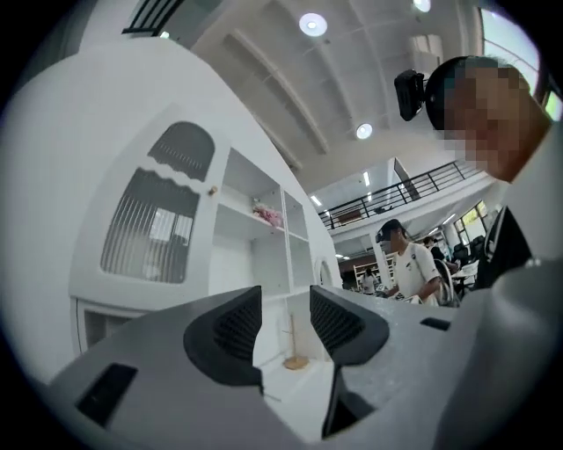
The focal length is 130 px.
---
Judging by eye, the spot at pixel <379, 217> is 3.51 m from the camera.
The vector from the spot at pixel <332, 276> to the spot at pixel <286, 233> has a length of 1.47 m.
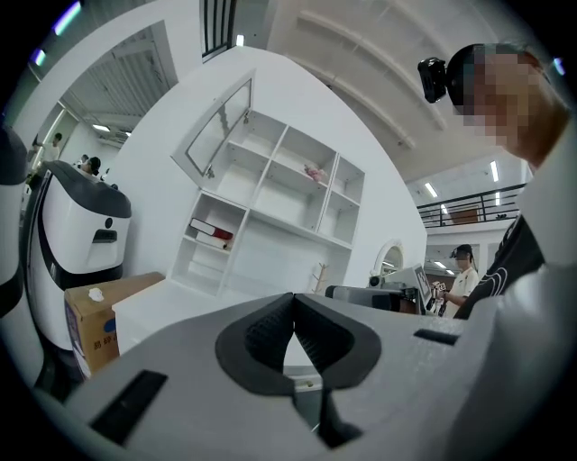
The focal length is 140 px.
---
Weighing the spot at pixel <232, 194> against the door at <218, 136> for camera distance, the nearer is the door at <218, 136>.
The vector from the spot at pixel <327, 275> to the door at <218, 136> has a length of 1.06 m.
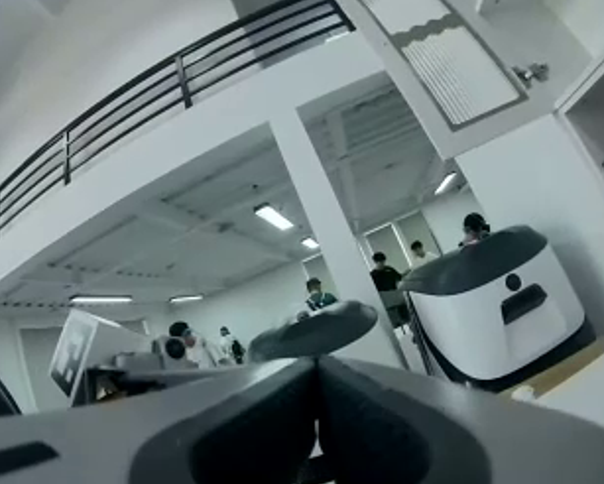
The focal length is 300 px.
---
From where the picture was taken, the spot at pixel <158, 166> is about 2.14 m away.
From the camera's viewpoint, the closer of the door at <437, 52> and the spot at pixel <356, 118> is the door at <437, 52>.
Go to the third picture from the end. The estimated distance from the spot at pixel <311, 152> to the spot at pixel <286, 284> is 5.54 m.
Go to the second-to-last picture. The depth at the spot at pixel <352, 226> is 0.89 m.
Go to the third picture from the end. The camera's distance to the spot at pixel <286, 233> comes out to 0.69 m.
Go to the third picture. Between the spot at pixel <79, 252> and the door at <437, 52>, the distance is 4.22 m.
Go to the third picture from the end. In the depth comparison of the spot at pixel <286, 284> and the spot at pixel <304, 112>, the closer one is the spot at pixel <286, 284>.
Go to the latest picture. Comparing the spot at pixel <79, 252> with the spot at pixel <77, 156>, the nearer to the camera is the spot at pixel <77, 156>.
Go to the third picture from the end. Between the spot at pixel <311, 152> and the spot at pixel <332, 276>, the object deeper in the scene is the spot at pixel <311, 152>.
